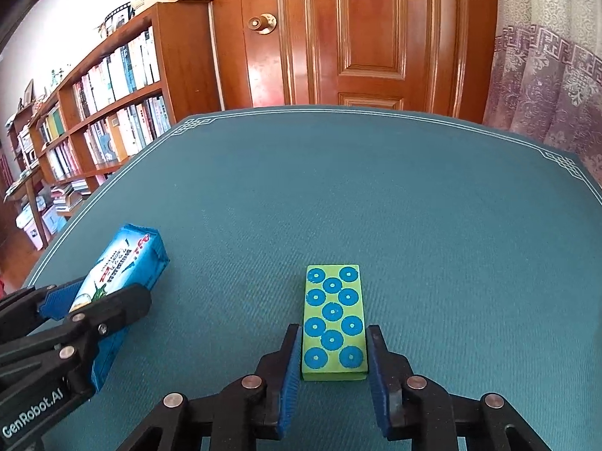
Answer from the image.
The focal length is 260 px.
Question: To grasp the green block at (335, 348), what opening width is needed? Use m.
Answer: 0.028 metres

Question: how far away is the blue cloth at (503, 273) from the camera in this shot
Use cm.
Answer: 15.1 centimetres

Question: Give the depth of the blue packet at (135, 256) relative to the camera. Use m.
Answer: 0.115 metres

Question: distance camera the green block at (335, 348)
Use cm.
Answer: 10.9 centimetres

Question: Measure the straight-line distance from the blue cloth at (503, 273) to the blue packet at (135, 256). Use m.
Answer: 0.227 metres

